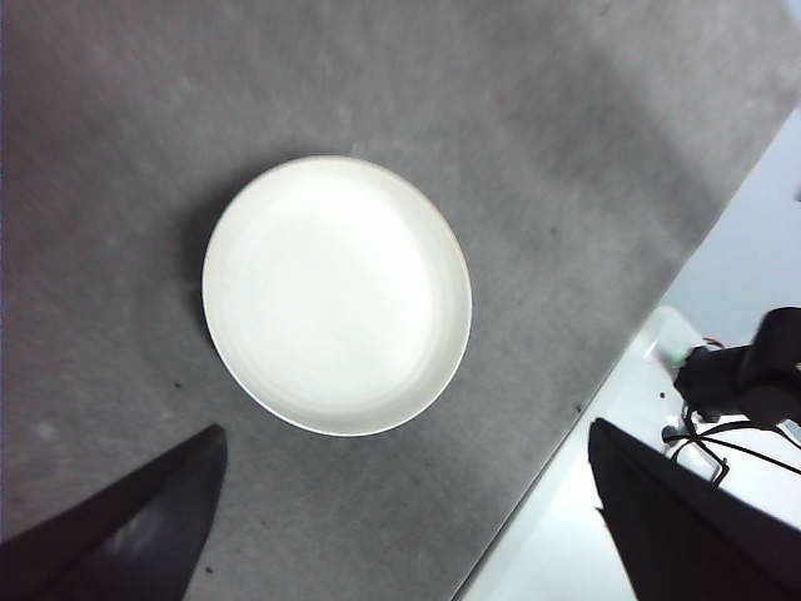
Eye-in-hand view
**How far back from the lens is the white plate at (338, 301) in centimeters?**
42.9

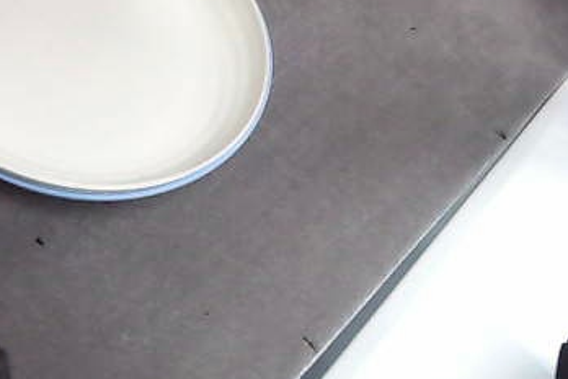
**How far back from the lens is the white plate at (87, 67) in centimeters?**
44.7

